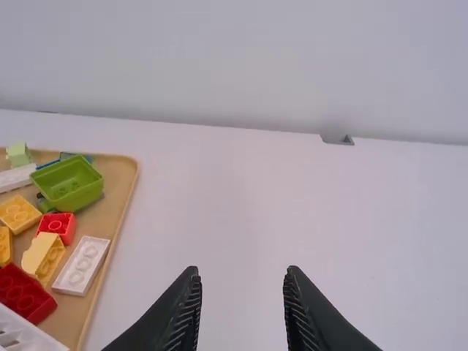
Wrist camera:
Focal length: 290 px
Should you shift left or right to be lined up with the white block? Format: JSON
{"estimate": "left"}
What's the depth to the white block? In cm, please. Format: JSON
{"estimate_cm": 30.7}
